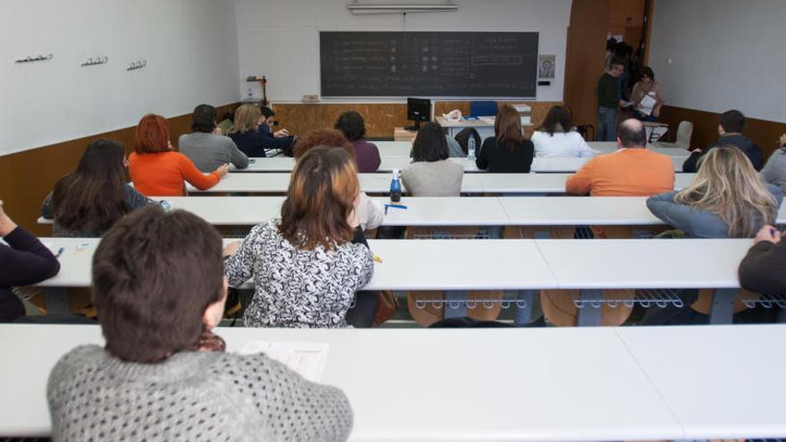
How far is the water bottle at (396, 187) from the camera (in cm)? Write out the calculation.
Opposite edges: (395, 169), (395, 202)
True size: about 20.2 cm
Size in pixels = 202 - 169 = 33 px
Focal length: about 550 px
Distance = focal length * true size / size in pixels = 550 * 20.2 / 33 = 336.7 cm
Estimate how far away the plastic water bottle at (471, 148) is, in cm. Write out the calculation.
Opposite edges: (471, 135), (471, 158)
True size: about 22.8 cm
Size in pixels = 158 - 135 = 23 px
Distance = focal length * true size / size in pixels = 550 * 22.8 / 23 = 545.2 cm
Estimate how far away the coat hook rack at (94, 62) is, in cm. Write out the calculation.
Opposite edges: (81, 63), (108, 60)
True size: about 25.2 cm
Size in pixels = sqrt((108 - 81)^2 + (63 - 60)^2) = 27 px
Distance = focal length * true size / size in pixels = 550 * 25.2 / 27 = 513.3 cm
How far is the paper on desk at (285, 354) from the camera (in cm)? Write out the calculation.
Opposite edges: (244, 345), (323, 369)
True size: about 23.8 cm
Size in pixels = sqrt((323 - 244)^2 + (369 - 345)^2) = 83 px
Distance = focal length * true size / size in pixels = 550 * 23.8 / 83 = 157.7 cm
